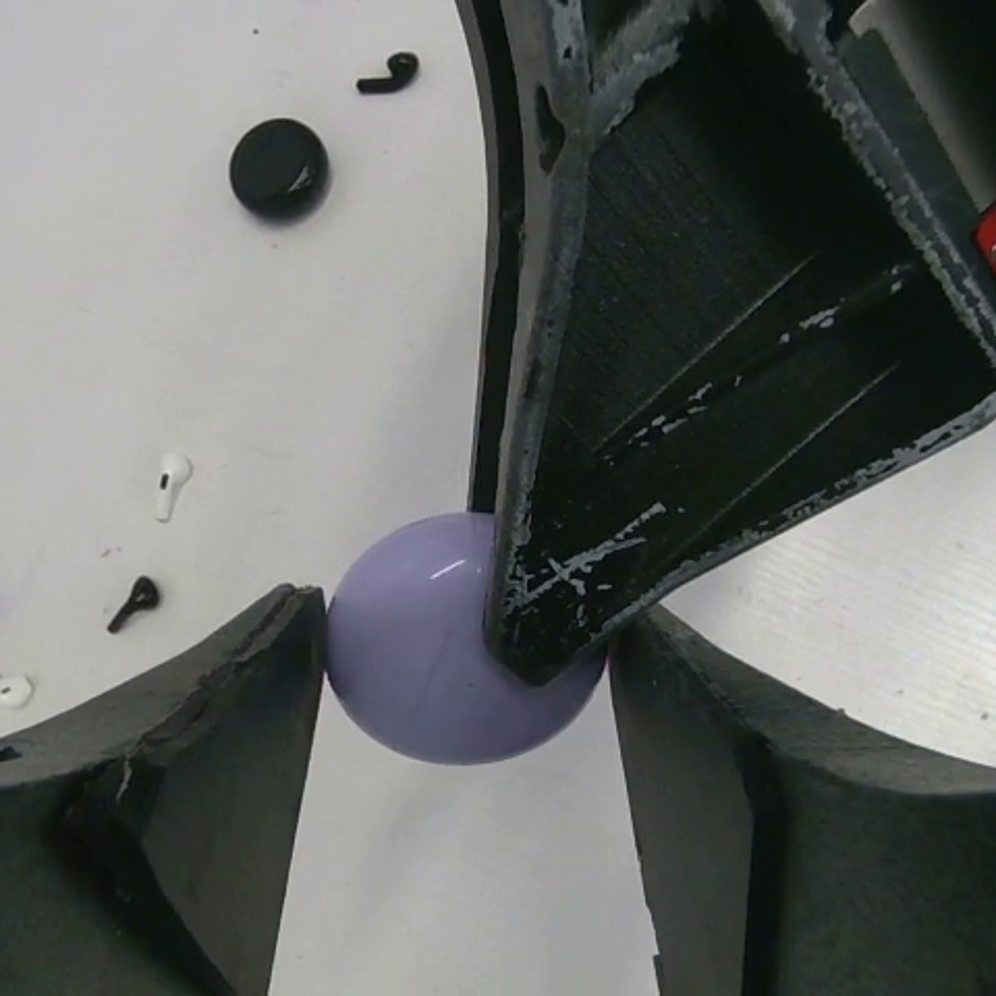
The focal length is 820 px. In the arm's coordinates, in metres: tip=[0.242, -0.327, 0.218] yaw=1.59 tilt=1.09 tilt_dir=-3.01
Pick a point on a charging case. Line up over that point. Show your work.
Charging case: pixel (430, 673)
Going straight down, the gripper lands at: (462, 604)
Error right in the image ≈ -0.001 m
Error up in the image ≈ -0.013 m
Image right, in the arm's axes = (cos(yaw), sin(yaw)) = (cos(1.59), sin(1.59)) = (-0.019, 1.000)
Image up, in the arm's axes = (-sin(yaw), cos(yaw)) = (-1.000, -0.019)
Move = error right × image right + error up × image up = -0.001 × (-0.019, 1.000) + (-0.013) × (-1.000, -0.019) = (0.013, -0.001) m
Target = tip + move = (0.242, -0.327) + (0.013, -0.001) = (0.255, -0.328) m
Distance to move = √(0.013² + (-0.001)²) = 0.013 m
Lined up before the move (within 0.02 m)? 0.013 < 0.02, so yes
